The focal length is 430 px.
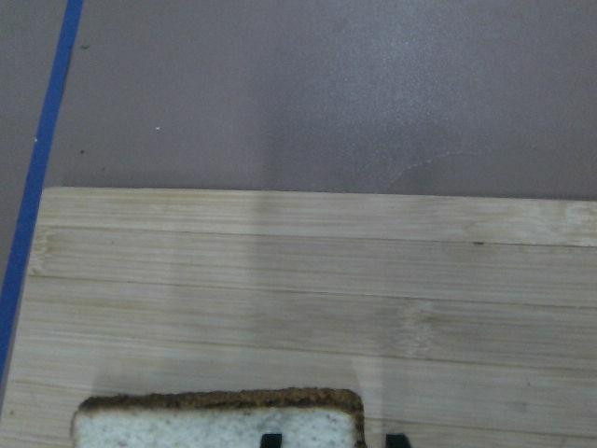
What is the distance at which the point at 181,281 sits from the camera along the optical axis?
185mm

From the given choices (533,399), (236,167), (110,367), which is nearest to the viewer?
(533,399)

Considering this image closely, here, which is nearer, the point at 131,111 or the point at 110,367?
the point at 110,367

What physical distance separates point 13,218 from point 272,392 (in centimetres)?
15.9

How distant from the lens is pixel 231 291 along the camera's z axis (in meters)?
0.181

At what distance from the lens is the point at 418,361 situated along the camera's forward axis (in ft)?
0.543

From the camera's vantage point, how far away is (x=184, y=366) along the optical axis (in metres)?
0.176

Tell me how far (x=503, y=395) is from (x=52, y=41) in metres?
0.284

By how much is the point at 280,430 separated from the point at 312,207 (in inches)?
3.46

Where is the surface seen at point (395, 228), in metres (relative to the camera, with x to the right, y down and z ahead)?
(0.040, 0.002, 0.178)

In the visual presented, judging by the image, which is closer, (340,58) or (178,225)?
(178,225)

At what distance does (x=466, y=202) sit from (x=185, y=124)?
14.0 centimetres

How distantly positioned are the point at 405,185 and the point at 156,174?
12.1 centimetres

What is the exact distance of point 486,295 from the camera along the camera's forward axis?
0.167 m

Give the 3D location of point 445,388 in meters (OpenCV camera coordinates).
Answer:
(0.055, 0.062, 0.162)

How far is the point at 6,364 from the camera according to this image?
0.201 metres

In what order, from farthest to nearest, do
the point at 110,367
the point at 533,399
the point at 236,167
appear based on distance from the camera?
the point at 236,167 > the point at 110,367 > the point at 533,399

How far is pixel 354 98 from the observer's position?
0.210 meters

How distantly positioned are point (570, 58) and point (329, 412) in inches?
7.52

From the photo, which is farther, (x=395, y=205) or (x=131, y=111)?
(x=131, y=111)

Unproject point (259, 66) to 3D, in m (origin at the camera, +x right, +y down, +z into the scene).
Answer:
(-0.020, -0.080, 0.222)

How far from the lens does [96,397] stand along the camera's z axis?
0.176m

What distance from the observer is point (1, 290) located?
8.26 inches
